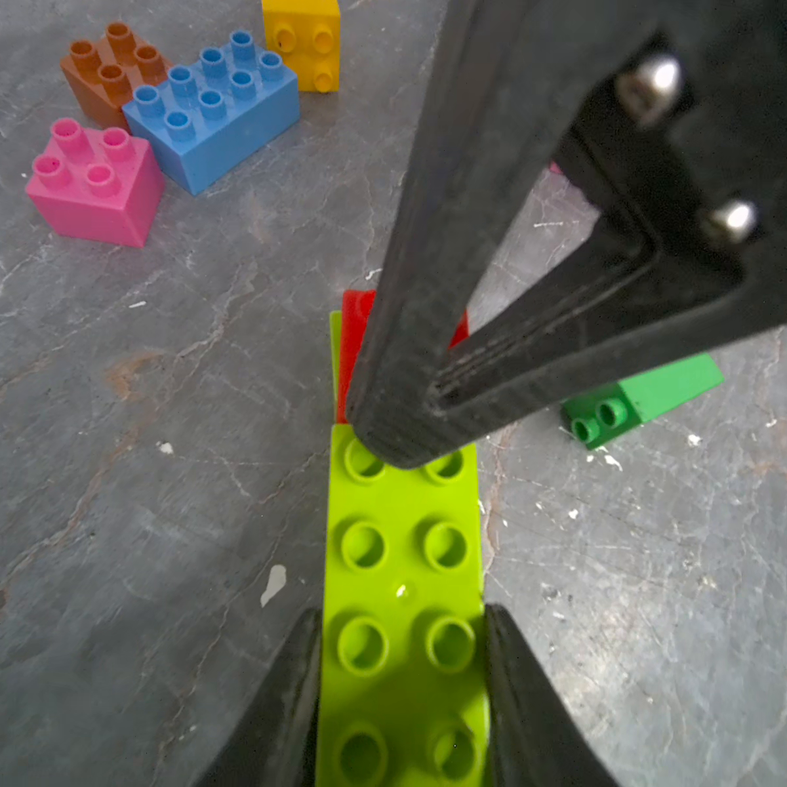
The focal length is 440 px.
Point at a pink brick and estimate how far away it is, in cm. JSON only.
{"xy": [97, 181], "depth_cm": 15.4}
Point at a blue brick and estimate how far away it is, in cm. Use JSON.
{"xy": [224, 105], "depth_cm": 17.0}
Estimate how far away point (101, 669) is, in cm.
12.1
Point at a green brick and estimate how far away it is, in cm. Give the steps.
Position in the image: (403, 700)
Edge pixels: (323, 605), (482, 612)
Apparent size = sqrt((482 - 323)^2 + (612 - 605)^2) = 159 px
Actual size: about 3.1 cm
Distance = focal length * actual size / apparent size = 440 * 3.1 / 159 = 8.6 cm
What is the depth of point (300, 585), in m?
0.136
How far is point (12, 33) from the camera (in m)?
0.196
